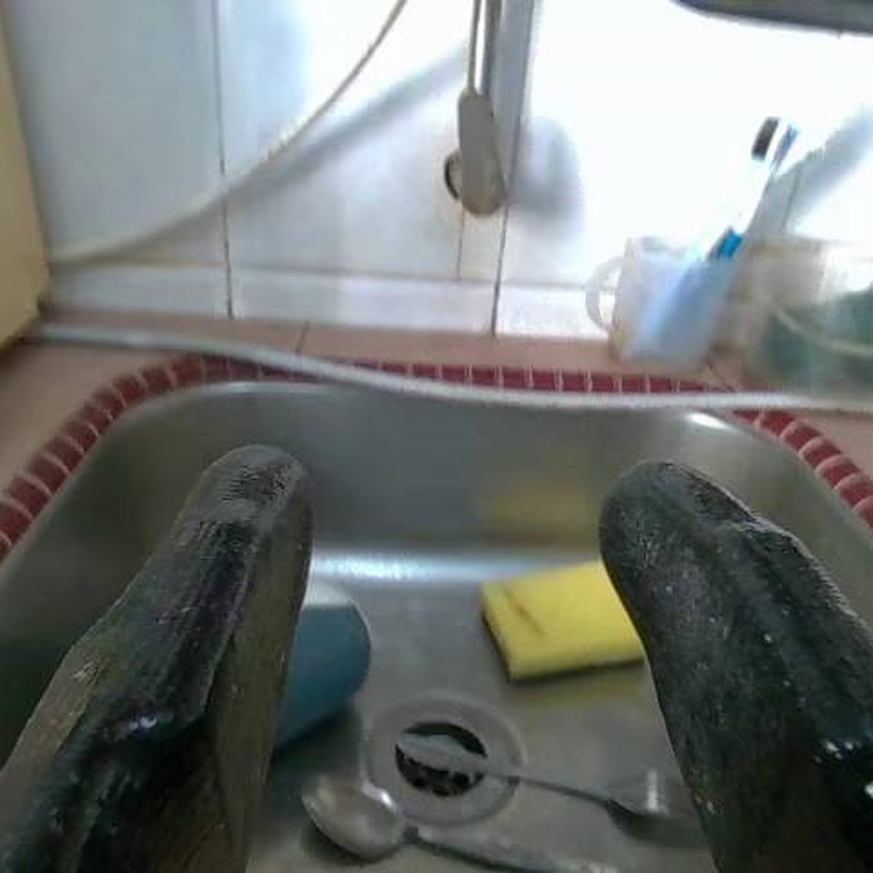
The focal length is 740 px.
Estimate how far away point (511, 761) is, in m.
0.395
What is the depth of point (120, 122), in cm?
45.5
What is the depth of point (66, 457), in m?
0.347
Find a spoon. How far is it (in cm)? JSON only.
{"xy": [370, 824], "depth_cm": 34.7}
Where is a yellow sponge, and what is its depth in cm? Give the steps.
Position in the image: (559, 621)
Edge pixels: (550, 571), (570, 671)
Size in the image = √((570 - 550)² + (671 - 571)²) = 102 px
Physical size ≈ 6.7 cm
Depth = focal length × physical size / size in the image = 740 × 6.7 / 102 = 48.6 cm
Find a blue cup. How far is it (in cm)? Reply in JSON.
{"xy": [322, 664], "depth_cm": 37.3}
